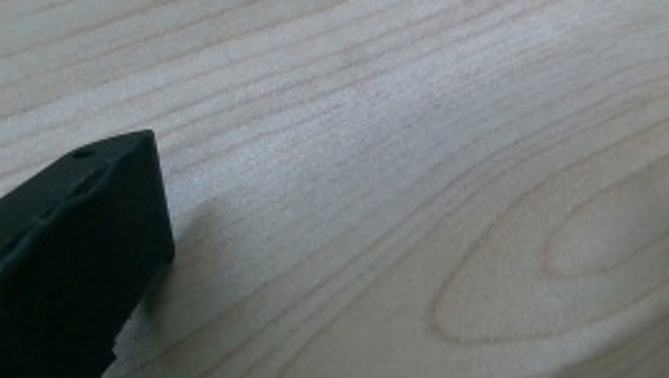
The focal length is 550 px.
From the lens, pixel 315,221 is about 10 centimeters away.
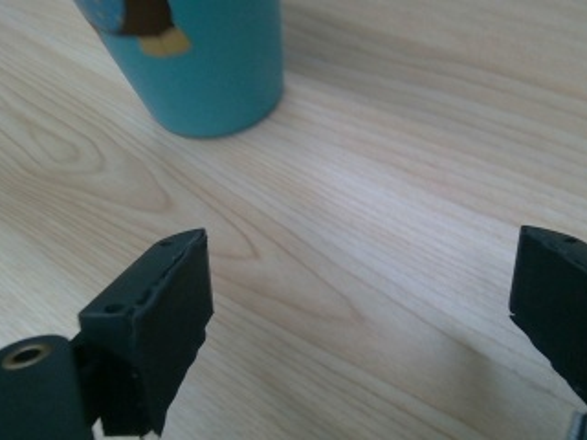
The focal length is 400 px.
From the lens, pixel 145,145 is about 17 centimeters away.
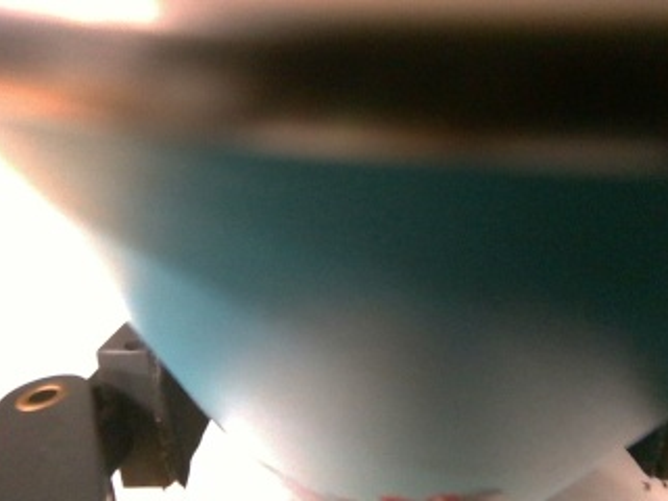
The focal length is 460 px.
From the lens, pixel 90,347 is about 15 centimeters away.
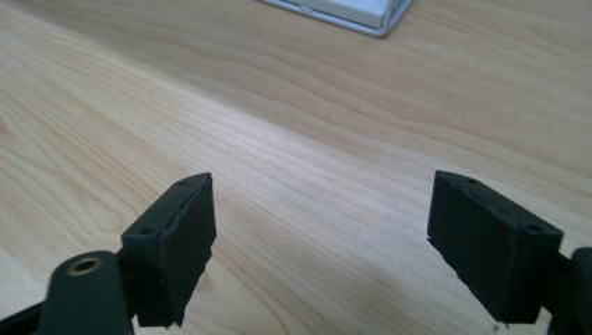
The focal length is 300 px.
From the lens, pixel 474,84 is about 18 centimeters away.
